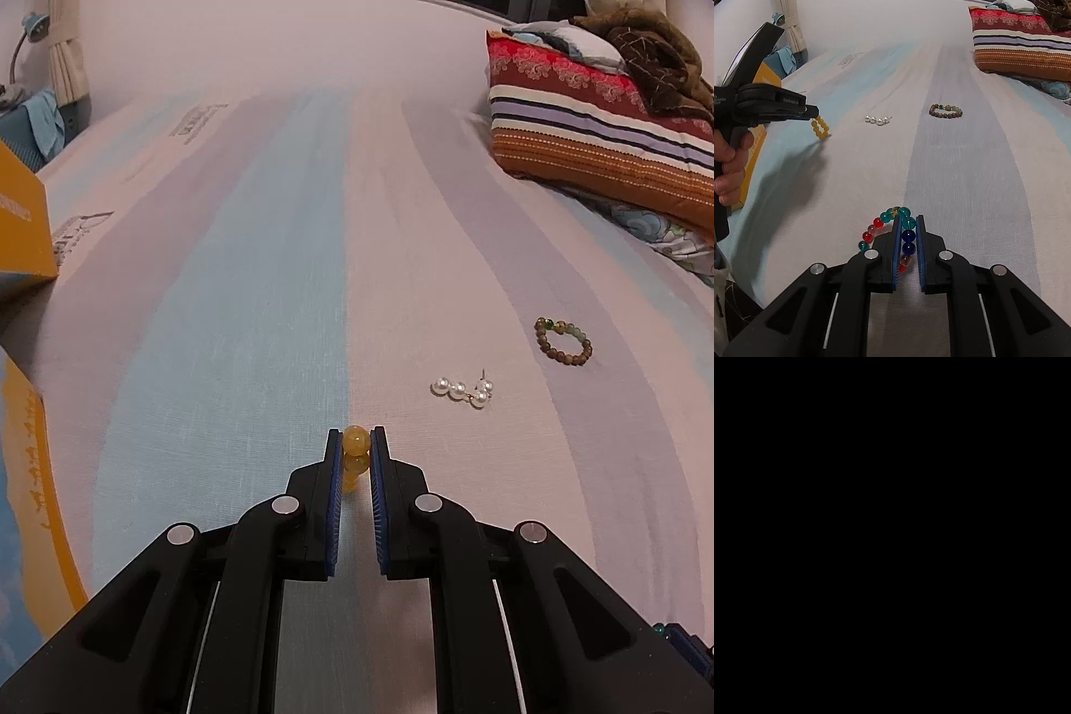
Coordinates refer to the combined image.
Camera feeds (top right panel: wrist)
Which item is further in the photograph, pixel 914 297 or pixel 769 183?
pixel 769 183

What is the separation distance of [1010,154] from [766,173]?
39.5 centimetres

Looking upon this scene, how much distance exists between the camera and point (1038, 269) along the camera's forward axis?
0.107 metres

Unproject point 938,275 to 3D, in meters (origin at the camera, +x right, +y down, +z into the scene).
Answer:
(0.019, 0.041, 0.064)

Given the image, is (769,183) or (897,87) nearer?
(769,183)

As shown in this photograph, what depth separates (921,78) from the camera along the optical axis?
0.488 m

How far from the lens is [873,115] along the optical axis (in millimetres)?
314

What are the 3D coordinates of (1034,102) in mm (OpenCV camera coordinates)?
(420, -235, 356)

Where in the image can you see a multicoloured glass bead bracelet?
(909, 236)

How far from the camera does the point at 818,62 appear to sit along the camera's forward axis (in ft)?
3.081

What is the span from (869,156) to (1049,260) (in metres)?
0.256

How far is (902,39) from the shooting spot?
899 millimetres

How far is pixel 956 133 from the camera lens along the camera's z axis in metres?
0.253

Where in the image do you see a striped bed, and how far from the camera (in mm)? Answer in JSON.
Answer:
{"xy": [962, 178], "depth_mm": 194}

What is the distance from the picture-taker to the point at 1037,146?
21.5 centimetres

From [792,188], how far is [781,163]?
78 millimetres

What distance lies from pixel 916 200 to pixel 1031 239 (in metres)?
0.134

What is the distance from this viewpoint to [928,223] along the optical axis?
164 millimetres

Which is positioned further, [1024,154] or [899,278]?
[1024,154]
